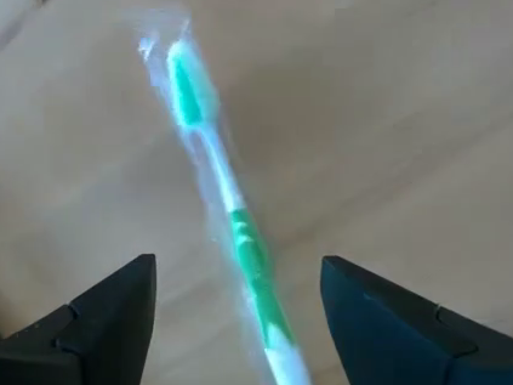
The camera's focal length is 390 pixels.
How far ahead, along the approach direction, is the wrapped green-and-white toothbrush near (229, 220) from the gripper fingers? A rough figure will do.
6 centimeters
